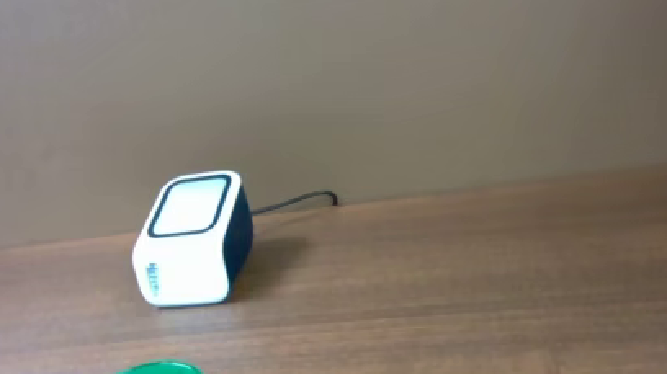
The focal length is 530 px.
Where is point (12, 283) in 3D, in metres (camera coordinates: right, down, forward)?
(-0.368, 0.112, 0.636)

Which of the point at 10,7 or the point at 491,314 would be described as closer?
the point at 491,314

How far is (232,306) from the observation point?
48.6 centimetres

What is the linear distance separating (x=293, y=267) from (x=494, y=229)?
20.4 cm

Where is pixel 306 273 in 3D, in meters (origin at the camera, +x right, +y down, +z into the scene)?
(-0.025, 0.084, 0.515)

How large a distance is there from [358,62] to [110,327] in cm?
36.1

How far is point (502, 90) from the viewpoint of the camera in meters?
0.568

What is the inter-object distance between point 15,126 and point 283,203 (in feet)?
1.095

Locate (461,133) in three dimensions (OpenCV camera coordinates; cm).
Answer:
(14.6, -6.1, 59.3)

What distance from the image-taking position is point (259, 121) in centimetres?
62.5

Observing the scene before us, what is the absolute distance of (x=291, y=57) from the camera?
0.591 metres

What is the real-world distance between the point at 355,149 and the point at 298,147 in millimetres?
67

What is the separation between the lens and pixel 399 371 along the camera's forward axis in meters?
0.359

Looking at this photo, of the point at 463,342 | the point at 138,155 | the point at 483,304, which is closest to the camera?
the point at 463,342

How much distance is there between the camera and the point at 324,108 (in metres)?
0.608

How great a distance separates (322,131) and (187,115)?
159mm

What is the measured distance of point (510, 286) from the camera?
423 mm

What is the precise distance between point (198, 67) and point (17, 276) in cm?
33.0

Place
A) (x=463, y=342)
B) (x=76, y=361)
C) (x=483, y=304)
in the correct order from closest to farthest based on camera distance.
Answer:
(x=463, y=342), (x=483, y=304), (x=76, y=361)

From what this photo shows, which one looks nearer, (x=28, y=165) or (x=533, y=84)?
(x=533, y=84)

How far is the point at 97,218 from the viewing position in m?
0.709

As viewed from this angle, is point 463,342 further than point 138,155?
No

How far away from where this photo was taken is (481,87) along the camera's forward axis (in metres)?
0.570
